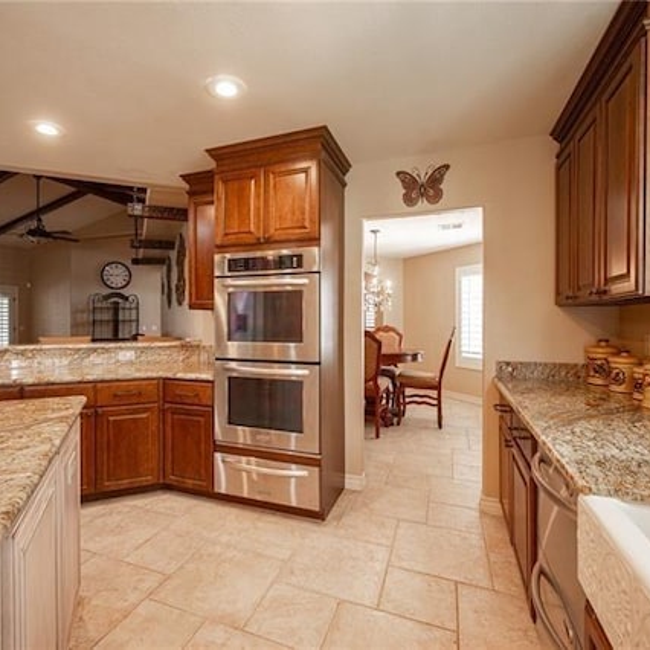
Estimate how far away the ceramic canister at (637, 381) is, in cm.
178.0
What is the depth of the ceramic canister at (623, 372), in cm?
200.8
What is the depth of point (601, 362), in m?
2.193
